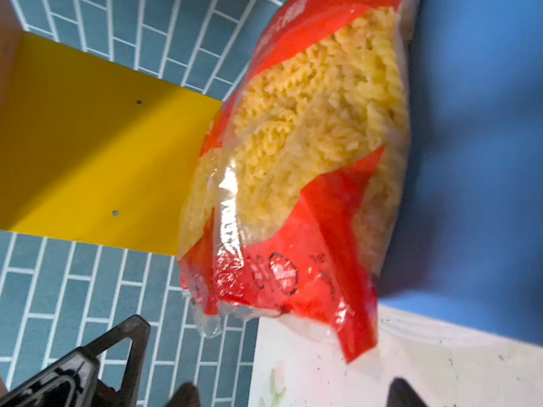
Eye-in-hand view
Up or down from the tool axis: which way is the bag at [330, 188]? up
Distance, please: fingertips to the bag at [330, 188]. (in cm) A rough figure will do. 7
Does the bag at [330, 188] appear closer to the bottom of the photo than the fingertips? no
